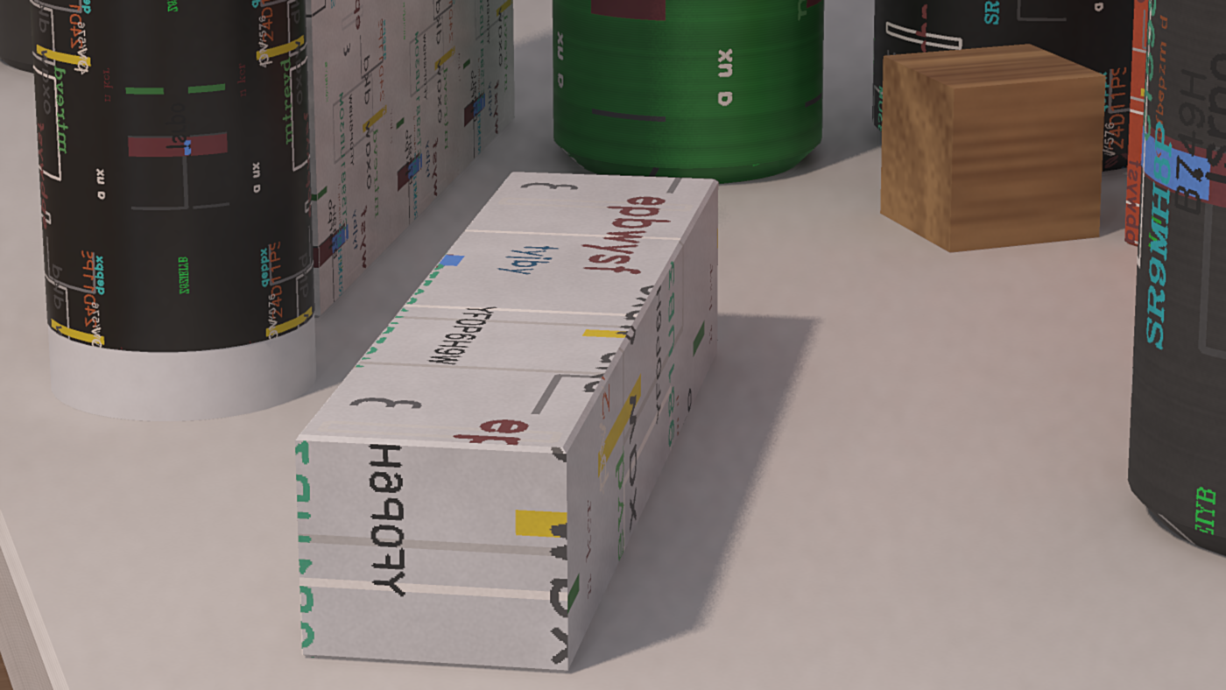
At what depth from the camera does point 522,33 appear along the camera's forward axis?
3.561 ft

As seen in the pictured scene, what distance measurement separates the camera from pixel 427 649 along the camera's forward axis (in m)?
0.57

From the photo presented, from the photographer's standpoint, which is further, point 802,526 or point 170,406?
point 170,406

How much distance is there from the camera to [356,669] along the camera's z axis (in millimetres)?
571

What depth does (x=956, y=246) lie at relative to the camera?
2.712 ft

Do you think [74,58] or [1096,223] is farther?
[1096,223]

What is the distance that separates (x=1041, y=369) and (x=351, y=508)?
8.57 inches

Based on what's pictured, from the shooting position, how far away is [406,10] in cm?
83.7

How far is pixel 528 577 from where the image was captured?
564mm

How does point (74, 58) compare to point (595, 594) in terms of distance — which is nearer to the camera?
point (595, 594)

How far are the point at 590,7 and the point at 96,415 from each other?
231 mm

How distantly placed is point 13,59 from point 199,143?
1.183 ft

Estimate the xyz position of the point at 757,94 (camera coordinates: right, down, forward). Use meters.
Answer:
(0.038, -0.066, 0.884)

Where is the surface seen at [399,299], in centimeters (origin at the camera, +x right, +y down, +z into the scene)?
(-5.0, -1.1, 78.9)

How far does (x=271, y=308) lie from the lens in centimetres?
70.4

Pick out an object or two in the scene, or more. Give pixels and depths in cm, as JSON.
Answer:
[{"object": "cube", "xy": [992, 147], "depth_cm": 82.3}]

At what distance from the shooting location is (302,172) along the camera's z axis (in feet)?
2.32

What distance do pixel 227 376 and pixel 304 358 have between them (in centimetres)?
2.2
